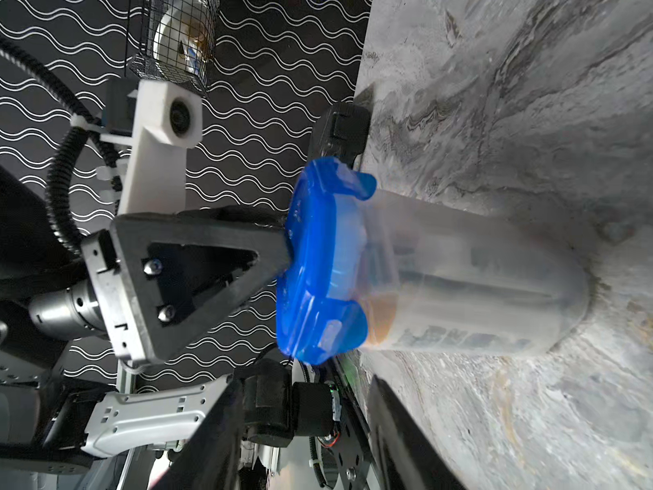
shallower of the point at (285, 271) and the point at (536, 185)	point at (285, 271)
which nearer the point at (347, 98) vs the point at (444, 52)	point at (444, 52)
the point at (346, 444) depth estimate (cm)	34.2
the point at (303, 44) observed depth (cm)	56.2
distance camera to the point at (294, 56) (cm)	56.2
